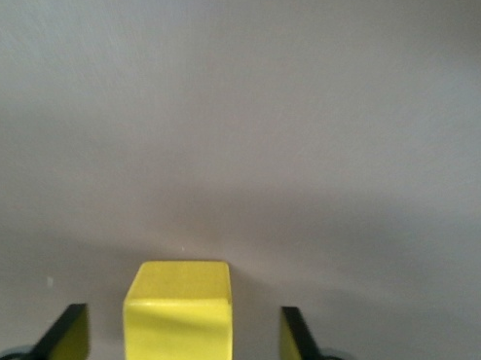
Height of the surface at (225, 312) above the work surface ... 47 mm
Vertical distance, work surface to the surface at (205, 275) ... 20 mm
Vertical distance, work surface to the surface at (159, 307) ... 47 mm
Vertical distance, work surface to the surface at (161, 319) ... 48 mm
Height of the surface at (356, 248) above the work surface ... 0 mm
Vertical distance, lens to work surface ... 203 mm
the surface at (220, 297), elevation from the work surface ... 42 mm
